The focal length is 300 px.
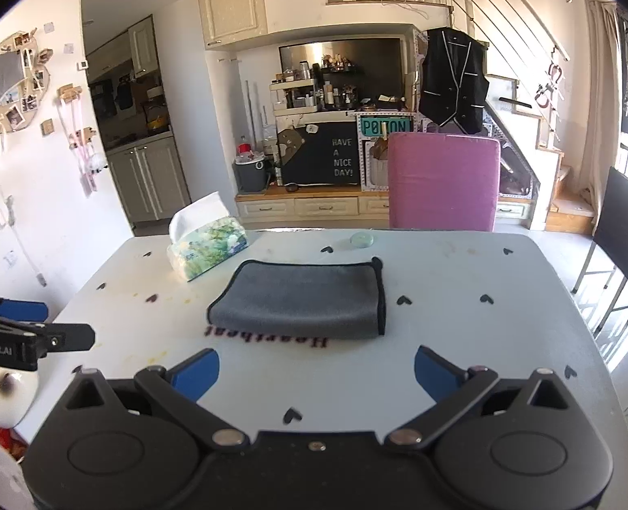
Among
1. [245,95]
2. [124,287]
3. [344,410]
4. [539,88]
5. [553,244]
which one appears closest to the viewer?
[344,410]

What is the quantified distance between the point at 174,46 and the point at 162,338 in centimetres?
229.0

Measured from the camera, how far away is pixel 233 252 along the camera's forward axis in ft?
2.304

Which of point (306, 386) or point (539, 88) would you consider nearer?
point (306, 386)

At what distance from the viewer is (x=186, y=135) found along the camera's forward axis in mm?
2166

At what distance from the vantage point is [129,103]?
8.186 ft

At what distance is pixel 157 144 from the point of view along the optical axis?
2256 millimetres

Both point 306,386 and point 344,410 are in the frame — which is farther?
point 306,386

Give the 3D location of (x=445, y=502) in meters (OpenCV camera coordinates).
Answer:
(0.022, 0.041, 0.034)

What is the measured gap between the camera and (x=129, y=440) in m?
0.046

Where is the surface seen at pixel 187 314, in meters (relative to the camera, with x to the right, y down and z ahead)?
(-0.250, 0.114, 0.550)

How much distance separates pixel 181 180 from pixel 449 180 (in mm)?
2162

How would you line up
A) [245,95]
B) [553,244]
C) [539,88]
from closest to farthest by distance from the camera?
[539,88] < [553,244] < [245,95]

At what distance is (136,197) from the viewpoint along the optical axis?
2604 millimetres

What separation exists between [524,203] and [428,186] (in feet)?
3.209

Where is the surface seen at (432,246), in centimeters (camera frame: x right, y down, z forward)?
(26.9, -2.1, 65.0)

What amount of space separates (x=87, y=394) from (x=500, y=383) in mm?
125

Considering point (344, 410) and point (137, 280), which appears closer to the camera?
point (344, 410)

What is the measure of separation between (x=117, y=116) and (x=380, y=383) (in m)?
3.635

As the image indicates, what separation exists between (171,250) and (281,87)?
1.828 meters

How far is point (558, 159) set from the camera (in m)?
1.695

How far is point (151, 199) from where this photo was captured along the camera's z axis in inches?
102.16

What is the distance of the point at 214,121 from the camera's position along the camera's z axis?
2.076m
